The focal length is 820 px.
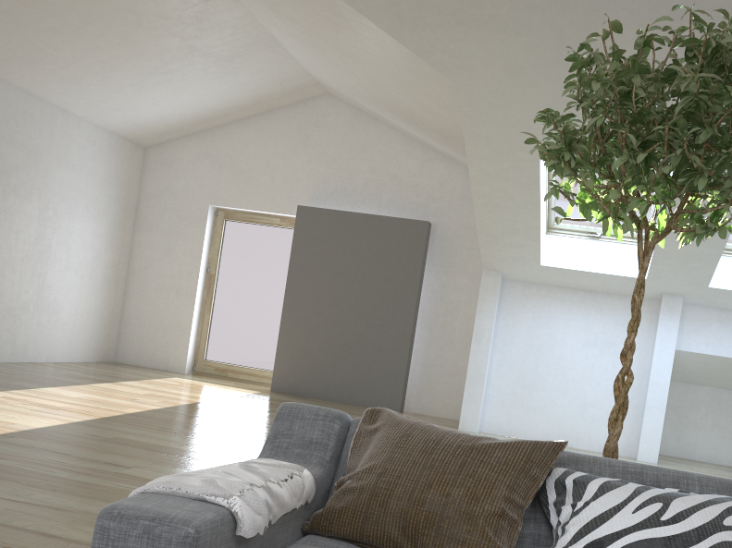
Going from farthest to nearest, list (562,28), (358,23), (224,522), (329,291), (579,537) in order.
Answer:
(329,291)
(358,23)
(562,28)
(579,537)
(224,522)

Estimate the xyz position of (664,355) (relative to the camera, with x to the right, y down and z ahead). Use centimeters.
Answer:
(300, 81, 801)

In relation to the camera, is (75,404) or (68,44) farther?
(68,44)

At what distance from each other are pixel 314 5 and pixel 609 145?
4370 millimetres

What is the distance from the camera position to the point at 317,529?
1946mm

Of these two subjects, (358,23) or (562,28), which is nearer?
(562,28)

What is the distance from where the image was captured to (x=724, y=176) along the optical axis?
250 centimetres

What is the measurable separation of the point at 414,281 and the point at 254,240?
7.62ft

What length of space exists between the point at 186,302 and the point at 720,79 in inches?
354

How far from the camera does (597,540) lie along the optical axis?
172 centimetres

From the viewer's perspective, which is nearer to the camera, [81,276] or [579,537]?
[579,537]

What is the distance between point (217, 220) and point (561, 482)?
9237 millimetres

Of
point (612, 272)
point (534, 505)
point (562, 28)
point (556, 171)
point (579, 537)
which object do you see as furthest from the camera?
point (612, 272)

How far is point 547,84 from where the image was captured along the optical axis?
5.84 metres

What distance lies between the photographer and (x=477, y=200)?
744cm

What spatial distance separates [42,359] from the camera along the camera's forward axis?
942 cm

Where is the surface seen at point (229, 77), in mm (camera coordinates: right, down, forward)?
(-1478, -2131, 9382)

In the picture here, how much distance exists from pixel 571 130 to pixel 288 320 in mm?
7473

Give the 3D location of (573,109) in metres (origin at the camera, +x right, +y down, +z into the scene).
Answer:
(1.51, -1.19, 6.00)

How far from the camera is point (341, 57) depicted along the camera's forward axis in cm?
767

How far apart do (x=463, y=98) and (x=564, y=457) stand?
4519mm

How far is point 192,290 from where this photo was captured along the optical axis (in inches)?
417

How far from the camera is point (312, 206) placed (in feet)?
33.7
